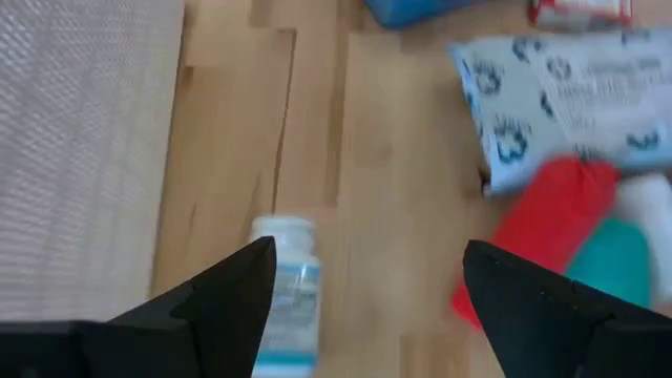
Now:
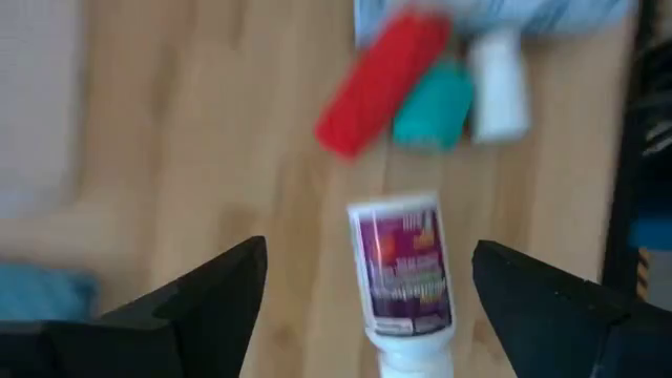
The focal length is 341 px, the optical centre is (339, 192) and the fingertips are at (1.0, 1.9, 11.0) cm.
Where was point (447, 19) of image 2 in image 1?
[604, 165]
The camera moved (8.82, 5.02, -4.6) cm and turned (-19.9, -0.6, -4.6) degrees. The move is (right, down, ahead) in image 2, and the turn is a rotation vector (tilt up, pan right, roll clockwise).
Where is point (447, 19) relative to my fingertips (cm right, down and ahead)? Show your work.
In image 1: (604, 165)
Lens distortion: small
Corrected for the turn = (604, 165) rotated by (19.9, 0.6, 4.6) degrees = (639, 61)
Shift in x = 639 - 447 = 192 px
Pixels from centre = 639 - 339 = 300 px
Depth = (focal length * move right - pixels from centre * move ahead) / shift = (341 * 8.82 - 300 * (-4.6)) / 192 = (3007.62 - (-1380)) / 192 = 4387.62 / 192 = 22.9 cm
Right of the camera ≈ 7.4 cm
Down from the camera ≈ -11.7 cm
Offset = (right, down, depth) - fingertips = (7.4, -11.7, 22.9) - (1.0, 1.9, 11.0) = (6.4, -13.6, 11.9) cm
If I closed now, would that point be between the fingertips? no
